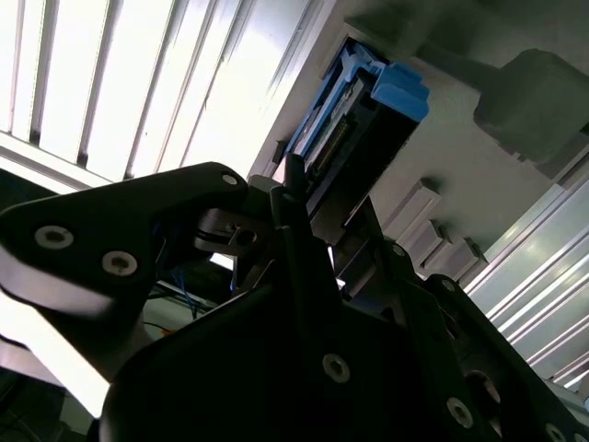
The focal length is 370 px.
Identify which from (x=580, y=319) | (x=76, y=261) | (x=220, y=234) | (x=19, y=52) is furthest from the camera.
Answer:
(x=580, y=319)

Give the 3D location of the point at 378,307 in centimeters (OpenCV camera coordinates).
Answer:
(2.5, 2.6, 10.7)

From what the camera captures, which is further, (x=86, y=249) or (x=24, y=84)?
(x=24, y=84)

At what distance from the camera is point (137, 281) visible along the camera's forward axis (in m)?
0.067

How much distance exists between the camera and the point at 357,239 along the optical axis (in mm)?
140

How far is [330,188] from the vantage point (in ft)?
0.432

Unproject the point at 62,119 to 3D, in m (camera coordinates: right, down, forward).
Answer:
(-0.183, -0.079, 0.285)

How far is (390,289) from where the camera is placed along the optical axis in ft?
0.338

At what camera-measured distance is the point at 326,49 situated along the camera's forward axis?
0.242 metres

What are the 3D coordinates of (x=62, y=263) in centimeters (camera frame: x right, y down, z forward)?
(-4.1, 0.8, 6.4)

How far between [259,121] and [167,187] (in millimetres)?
190

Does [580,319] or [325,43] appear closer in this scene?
[325,43]

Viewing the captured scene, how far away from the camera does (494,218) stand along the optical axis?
29.1 cm

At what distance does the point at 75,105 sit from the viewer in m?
0.279

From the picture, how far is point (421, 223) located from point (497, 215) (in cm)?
6.0

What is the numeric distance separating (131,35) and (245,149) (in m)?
0.110

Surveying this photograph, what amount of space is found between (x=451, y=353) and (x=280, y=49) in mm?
226

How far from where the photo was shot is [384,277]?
11.1 centimetres

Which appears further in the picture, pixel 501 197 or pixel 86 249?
pixel 501 197

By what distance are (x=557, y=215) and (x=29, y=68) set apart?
42.4 centimetres

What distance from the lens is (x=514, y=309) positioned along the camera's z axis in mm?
346

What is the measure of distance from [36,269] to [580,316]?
433mm

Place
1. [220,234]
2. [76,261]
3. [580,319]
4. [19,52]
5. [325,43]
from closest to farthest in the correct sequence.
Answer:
[76,261], [220,234], [325,43], [19,52], [580,319]
